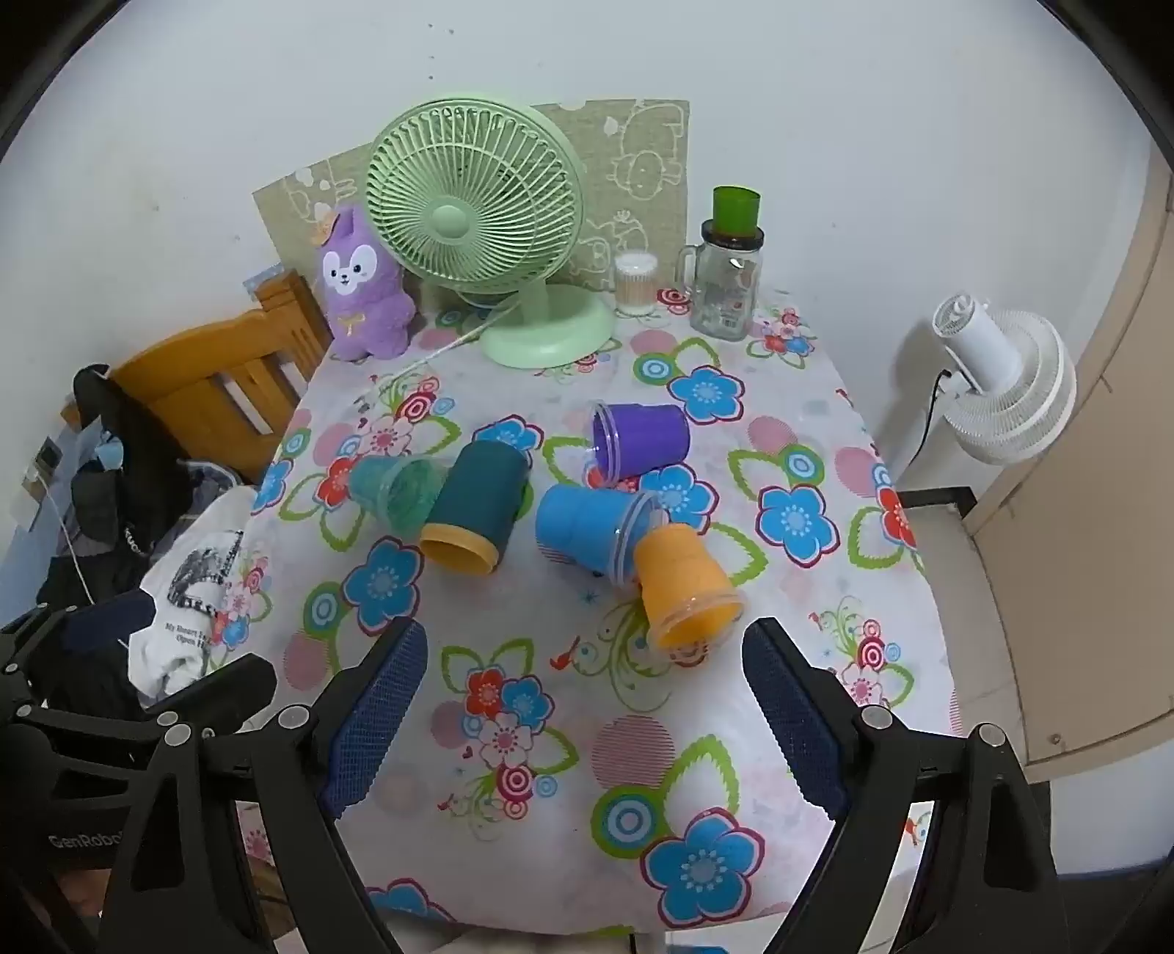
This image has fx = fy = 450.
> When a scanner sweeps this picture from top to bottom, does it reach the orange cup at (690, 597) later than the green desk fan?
Yes.
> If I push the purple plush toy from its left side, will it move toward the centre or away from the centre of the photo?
Toward the centre.
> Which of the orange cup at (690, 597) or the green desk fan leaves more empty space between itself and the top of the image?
The orange cup.
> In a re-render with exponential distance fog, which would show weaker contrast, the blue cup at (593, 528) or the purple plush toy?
The purple plush toy.
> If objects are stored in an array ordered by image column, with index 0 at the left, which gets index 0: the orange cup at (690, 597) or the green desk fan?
The green desk fan.
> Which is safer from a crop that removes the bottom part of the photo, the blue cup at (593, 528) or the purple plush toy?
The purple plush toy.
